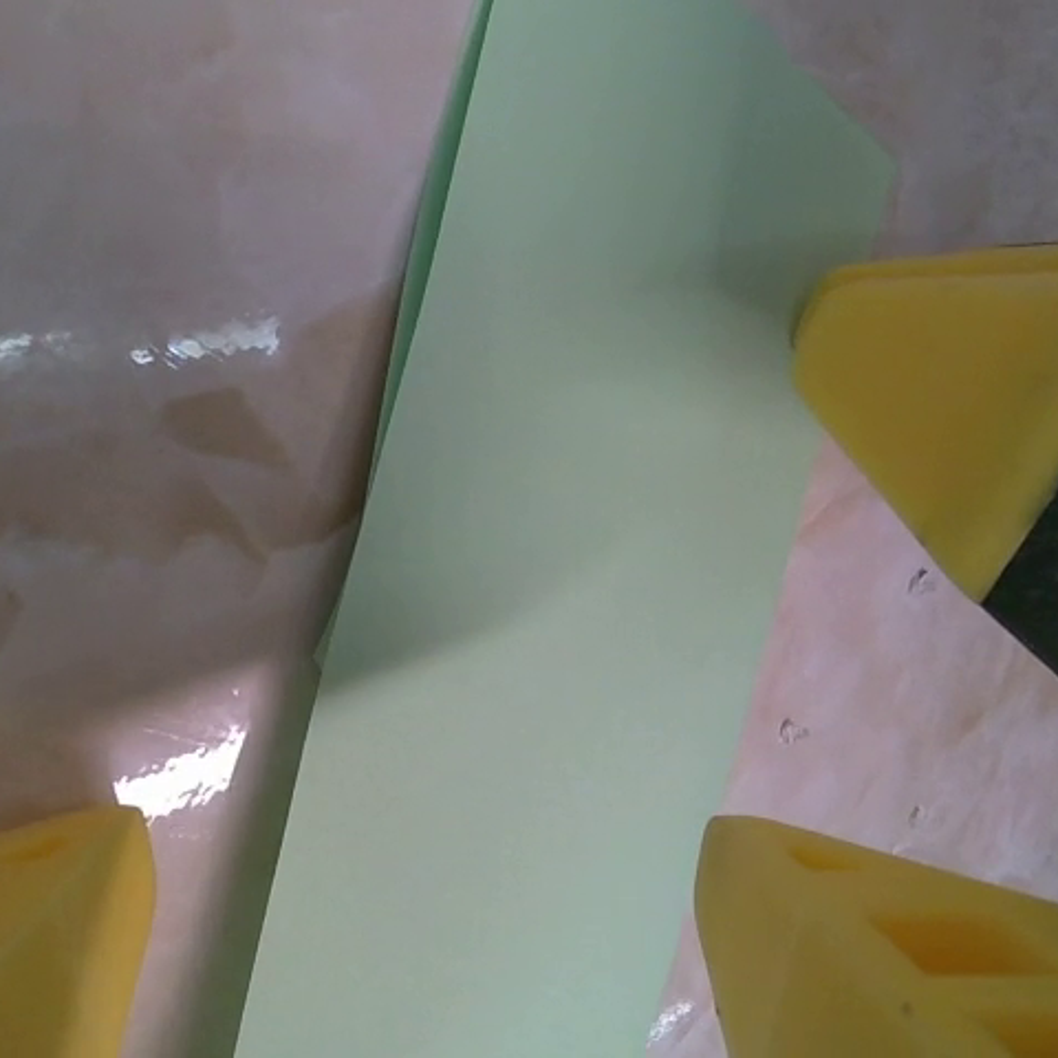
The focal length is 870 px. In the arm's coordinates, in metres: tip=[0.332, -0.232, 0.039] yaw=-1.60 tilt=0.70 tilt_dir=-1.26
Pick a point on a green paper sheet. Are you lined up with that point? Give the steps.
Green paper sheet: at (549, 633)
Going straight down, the gripper lands at: (310, 765)
Offset right in the picture ≈ 0.041 m
Offset up in the picture ≈ 0.009 m
Picture right, in the arm's axes = (cos(yaw), sin(yaw)) = (cos(-1.60), sin(-1.60)) = (-0.029, -1.000)
Picture up, in the arm's axes = (-sin(yaw), cos(yaw)) = (1.000, -0.029)
Move = offset right · picture right + offset up · picture up = 0.041 · (-0.029, -1.000) + 0.009 · (1.000, -0.029) = (0.008, -0.041) m
Target = tip + move = (0.332, -0.232) + (0.008, -0.041) = (0.340, -0.273) m
Length of the move = √(0.008² + (-0.041)²) = 0.042 m
Lined up (within 0.02 m)? 0.042 ≥ 0.02, so no
